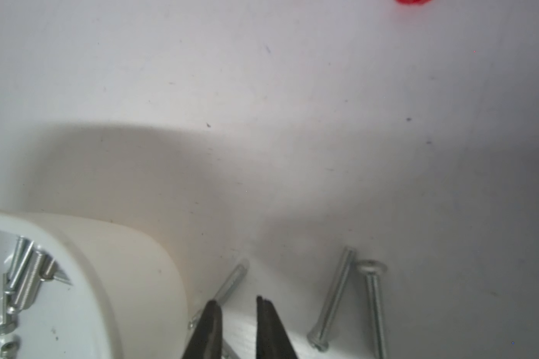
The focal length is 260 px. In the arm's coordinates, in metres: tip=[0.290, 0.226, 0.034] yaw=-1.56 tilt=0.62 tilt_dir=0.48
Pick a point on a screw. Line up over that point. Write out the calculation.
Screw: pixel (317, 336)
Where the gripper would land: (252, 287)
Gap right in the image ≈ 0.029 m
Gap up in the image ≈ -0.015 m
Image right, in the arm's axes = (cos(yaw), sin(yaw)) = (cos(-1.56), sin(-1.56)) = (0.011, -1.000)
Image up, in the arm's axes = (-sin(yaw), cos(yaw)) = (1.000, 0.011)
Move = gap right × image right + gap up × image up = 0.029 × (0.011, -1.000) + (-0.015) × (1.000, 0.011) = (-0.015, -0.029) m
Target = tip + move = (0.290, 0.226) + (-0.015, -0.029) = (0.275, 0.197) m
Length of the move = √((-0.015)² + (-0.029)²) = 0.033 m
Already lined up (within 0.02 m)? 0.033 ≥ 0.02, so no
